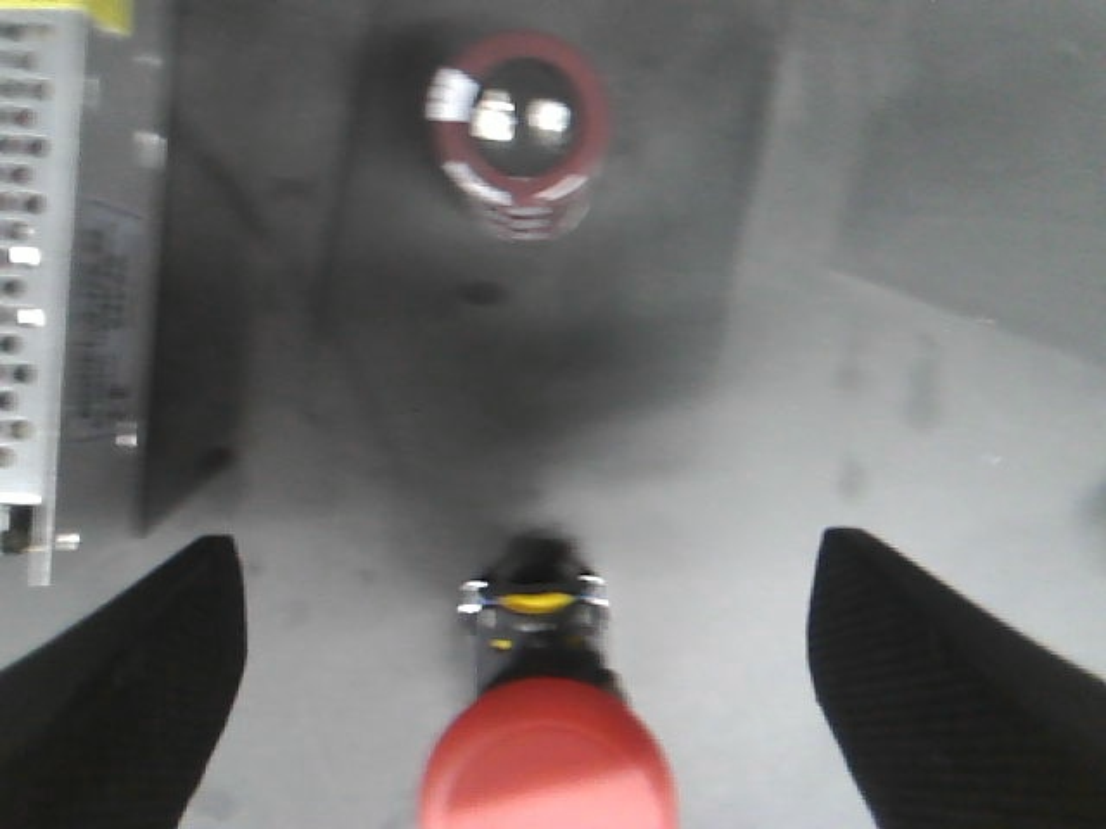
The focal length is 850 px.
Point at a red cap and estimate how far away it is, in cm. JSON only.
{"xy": [546, 752], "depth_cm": 12.7}
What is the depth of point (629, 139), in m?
0.203
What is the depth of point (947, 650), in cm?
8.8
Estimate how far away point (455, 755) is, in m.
0.127
